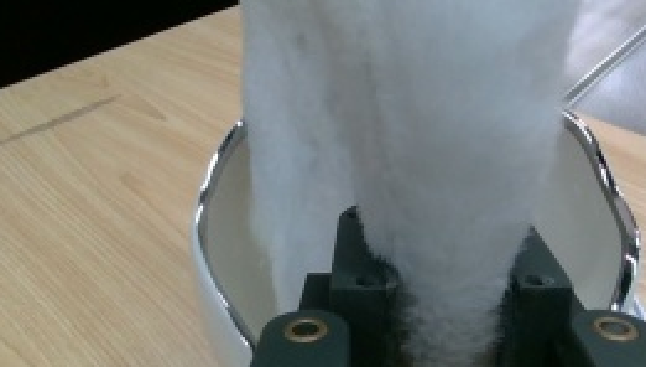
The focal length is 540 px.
* **camera-to-point at <419, 246> distance:** 7.6 cm
* **camera-to-point at <483, 177> distance:** 6.8 cm
* **camera-to-point at <179, 130> distance:** 37.1 cm
* **camera-to-point at <159, 43> distance:** 47.9 cm
